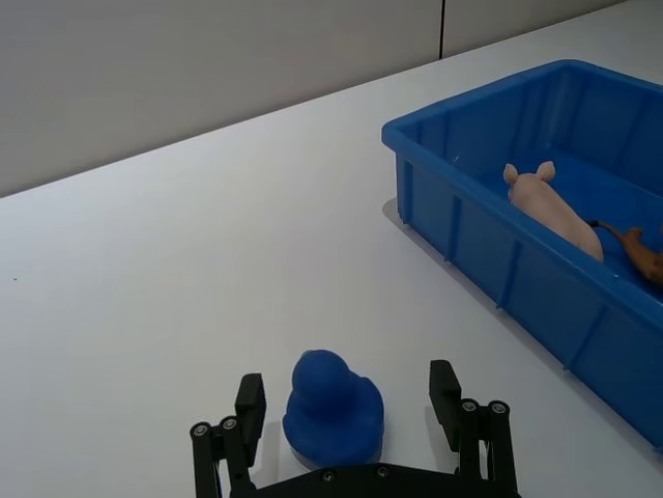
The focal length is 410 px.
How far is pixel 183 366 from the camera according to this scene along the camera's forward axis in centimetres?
22.6

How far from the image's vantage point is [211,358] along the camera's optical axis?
0.749 feet

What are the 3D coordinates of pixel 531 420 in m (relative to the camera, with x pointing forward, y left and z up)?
(0.192, -0.094, -0.084)

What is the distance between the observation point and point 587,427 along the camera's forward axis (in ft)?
0.616

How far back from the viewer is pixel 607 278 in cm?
15.7

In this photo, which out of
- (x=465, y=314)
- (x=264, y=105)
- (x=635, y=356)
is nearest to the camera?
(x=635, y=356)

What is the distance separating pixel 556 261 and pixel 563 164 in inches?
7.55

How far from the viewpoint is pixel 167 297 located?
265mm

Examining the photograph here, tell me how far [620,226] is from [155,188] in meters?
0.360

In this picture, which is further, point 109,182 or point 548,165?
point 109,182

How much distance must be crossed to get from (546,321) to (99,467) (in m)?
0.228

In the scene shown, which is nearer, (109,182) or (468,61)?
(109,182)

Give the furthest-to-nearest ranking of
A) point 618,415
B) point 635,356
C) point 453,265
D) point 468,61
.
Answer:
point 468,61
point 453,265
point 618,415
point 635,356

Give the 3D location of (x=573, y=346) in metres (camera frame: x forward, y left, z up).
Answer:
(0.196, -0.116, -0.050)

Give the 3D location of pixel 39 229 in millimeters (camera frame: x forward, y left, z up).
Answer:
(325, 236, 10)

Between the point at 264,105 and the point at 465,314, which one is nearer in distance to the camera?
the point at 465,314

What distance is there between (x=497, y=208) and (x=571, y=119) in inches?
7.37

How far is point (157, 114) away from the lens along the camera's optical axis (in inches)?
16.22

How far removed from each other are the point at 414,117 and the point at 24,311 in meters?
0.284

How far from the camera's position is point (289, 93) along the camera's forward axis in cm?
46.6

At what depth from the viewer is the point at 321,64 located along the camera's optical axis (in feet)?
1.527

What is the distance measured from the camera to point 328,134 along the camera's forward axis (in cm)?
40.6

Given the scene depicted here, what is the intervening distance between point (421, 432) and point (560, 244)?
0.352ft
